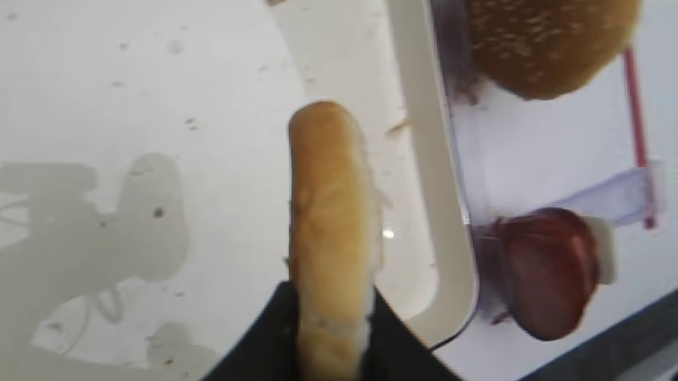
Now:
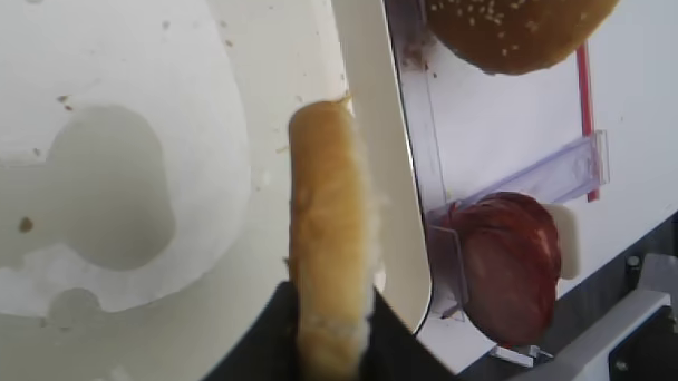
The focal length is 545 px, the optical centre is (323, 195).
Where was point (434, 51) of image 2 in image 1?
[484, 88]
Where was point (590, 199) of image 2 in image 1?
[648, 228]
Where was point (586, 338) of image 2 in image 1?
[648, 364]
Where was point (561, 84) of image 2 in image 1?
[609, 117]
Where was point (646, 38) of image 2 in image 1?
out of view
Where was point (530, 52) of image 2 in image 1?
[554, 79]
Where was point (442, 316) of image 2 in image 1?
[494, 321]
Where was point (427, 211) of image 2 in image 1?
[476, 226]
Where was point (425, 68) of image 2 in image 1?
[474, 102]
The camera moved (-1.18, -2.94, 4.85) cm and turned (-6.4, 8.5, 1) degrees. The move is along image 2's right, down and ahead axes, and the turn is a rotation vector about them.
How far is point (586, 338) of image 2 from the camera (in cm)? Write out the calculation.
In image 1: (648, 364)
Lens distortion: small
Corrected for the turn = (648, 364) rotated by (6.4, -8.5, -1) degrees = (542, 285)
Shift in y = 285 - 338 = -53 px
Pixels from centre = 285 - 195 = 90 px
Depth = (focal length * move down - pixels from centre * move ahead) / shift = (545 * (-2.94) - 90 * 4.85) / (-53) = (-1602.3 - 436.5) / (-53) = -2038.8 / (-53) = 38.5 cm
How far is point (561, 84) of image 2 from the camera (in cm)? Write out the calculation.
In image 1: (609, 117)
Lens distortion: small
Corrected for the turn = (609, 117) rotated by (6.4, -8.5, -1) degrees = (516, 56)
Shift in x = 516 - 561 = -45 px
Pixels from centre = 516 - 323 = 193 px
Depth = (focal length * move right - pixels from centre * move ahead) / shift = (545 * (-1.18) - 193 * 4.85) / (-45) = (-643.1 - 936.05) / (-45) = -1579.15 / (-45) = 35.1 cm
